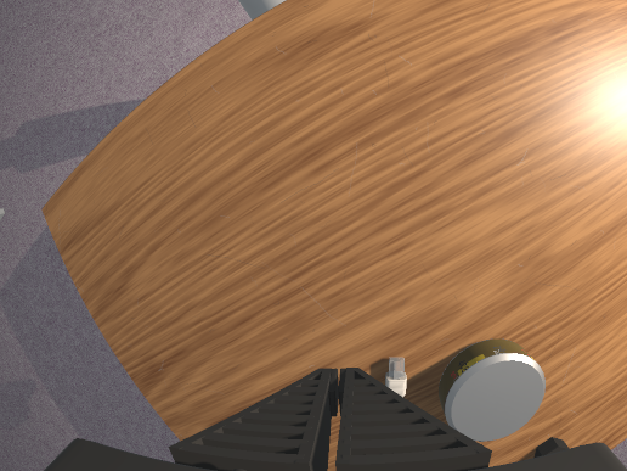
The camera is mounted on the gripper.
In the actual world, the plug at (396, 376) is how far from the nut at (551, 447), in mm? About 189 millimeters
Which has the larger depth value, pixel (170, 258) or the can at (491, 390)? Pixel (170, 258)
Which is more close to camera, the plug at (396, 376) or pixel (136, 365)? The plug at (396, 376)
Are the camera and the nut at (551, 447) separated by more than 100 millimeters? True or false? True
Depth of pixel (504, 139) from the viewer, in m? About 0.223 meters
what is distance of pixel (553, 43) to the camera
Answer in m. About 0.204 meters
